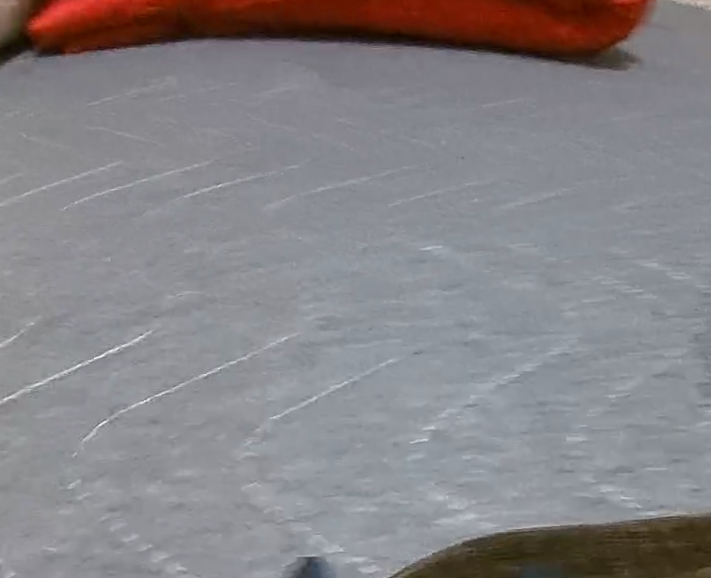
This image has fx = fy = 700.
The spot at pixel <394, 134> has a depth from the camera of 0.425 m.
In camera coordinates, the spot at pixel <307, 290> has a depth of 0.284 m.
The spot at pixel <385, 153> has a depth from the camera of 0.401 m.
